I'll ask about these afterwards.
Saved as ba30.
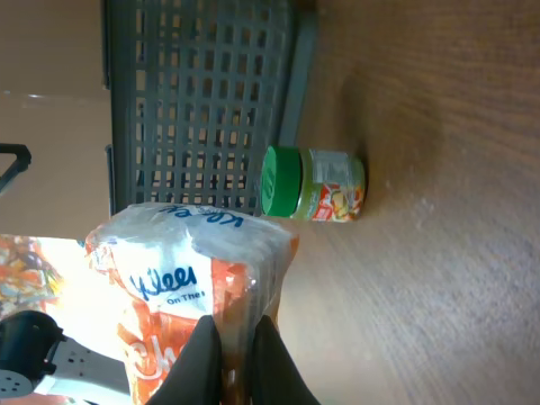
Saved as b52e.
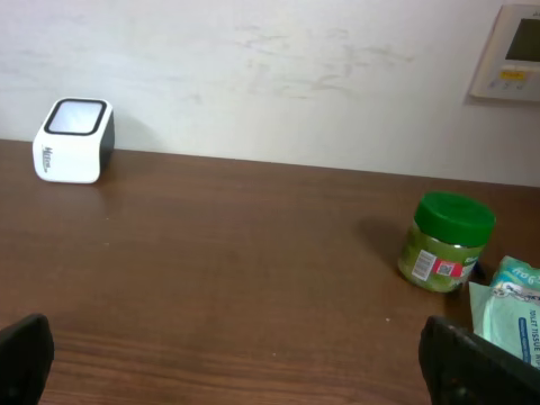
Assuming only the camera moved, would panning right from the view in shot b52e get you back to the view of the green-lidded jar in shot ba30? yes
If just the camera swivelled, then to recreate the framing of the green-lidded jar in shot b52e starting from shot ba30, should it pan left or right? left
